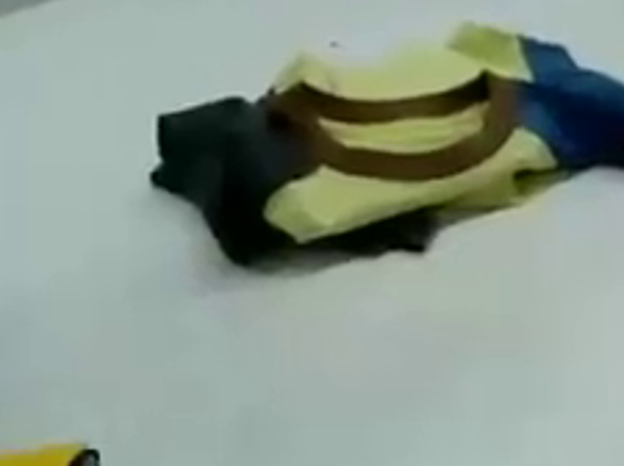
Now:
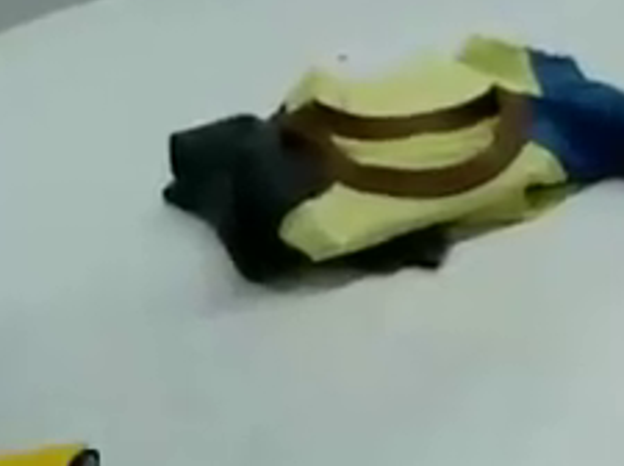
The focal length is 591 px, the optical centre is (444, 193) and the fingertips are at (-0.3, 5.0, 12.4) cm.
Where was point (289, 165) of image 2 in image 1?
[276, 147]
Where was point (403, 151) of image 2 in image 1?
[390, 134]
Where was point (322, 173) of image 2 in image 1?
[308, 155]
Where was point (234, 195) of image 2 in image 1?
[222, 178]
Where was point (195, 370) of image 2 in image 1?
[181, 352]
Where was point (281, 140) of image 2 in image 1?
[268, 122]
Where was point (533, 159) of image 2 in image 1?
[523, 145]
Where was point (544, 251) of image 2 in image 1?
[535, 237]
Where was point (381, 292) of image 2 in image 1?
[368, 276]
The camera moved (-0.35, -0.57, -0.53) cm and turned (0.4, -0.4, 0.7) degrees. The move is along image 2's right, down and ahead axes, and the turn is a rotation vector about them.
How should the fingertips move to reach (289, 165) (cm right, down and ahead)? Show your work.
Match in image 1: (276, 147)
Lens distortion: small
Corrected for the turn = (276, 147) rotated by (-0.4, 0.4, -0.7) degrees = (280, 153)
Parallax in y = 153 − 165 = -12 px
Pixels from centre = 153 − 193 = -40 px
Depth = (focal length × move down − pixels from centre × move ahead) / parallax = (591 × (-0.57) − (-40) × (-0.53)) / (-12) = (-336.87 − 21.2) / (-12) = -358.07 / (-12) = 29.8 cm
Right of the camera ≈ -8.0 cm
Down from the camera ≈ -1.5 cm
Offset = (right, down, depth) − fingertips = (-8.0, -1.5, 29.8) − (-0.3, 5.0, 12.4) = (-7.7, -6.5, 17.4) cm
Between the fingers? no
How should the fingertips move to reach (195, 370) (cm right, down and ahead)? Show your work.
Match in image 1: (181, 352)
Lens distortion: too large to triangulate
Estimated depth ≈ 24.2 cm
Right of the camera ≈ -11.2 cm
Down from the camera ≈ 8.0 cm
Offset = (right, down, depth) − fingertips = (-11.2, 8.0, 24.2) − (-0.3, 5.0, 12.4) = (-10.9, 3.0, 11.8) cm
Between the fingers? no
